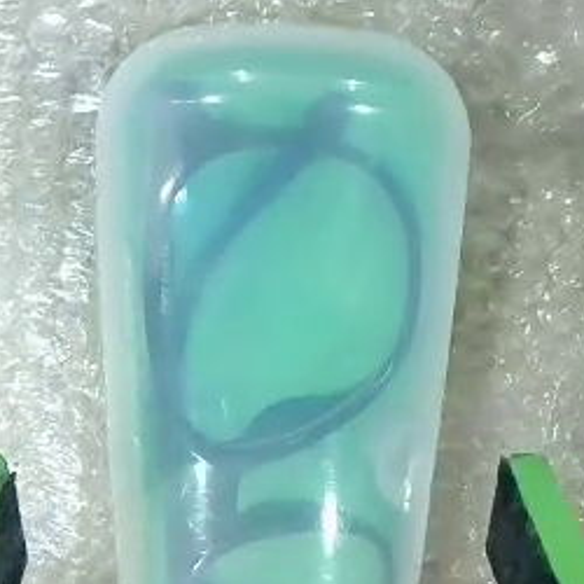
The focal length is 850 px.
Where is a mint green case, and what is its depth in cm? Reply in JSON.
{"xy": [283, 164], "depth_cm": 13.7}
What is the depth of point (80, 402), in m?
0.17
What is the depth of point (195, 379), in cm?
14.3
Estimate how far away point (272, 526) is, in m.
0.15
